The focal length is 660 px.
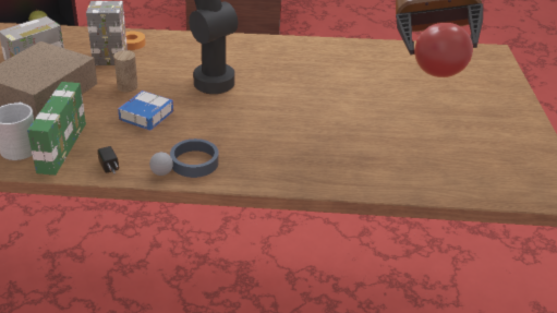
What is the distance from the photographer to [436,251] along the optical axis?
7.241 ft

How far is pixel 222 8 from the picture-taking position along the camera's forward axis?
138.2 centimetres

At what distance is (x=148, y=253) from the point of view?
212.7cm

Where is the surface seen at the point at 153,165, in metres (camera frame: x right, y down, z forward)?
(-0.227, 0.016, 1.189)

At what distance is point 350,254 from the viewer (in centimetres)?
217.3

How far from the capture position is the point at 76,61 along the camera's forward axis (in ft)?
4.627

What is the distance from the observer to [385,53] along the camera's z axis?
5.383 ft

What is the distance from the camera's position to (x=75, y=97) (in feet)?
4.143

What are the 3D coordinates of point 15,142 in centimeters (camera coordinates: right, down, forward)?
(-49.1, -2.6, 120.7)

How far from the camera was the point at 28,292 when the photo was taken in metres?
1.966

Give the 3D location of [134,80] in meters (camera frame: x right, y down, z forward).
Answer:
(-0.318, -0.169, 1.442)

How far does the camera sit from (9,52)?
1.503 meters
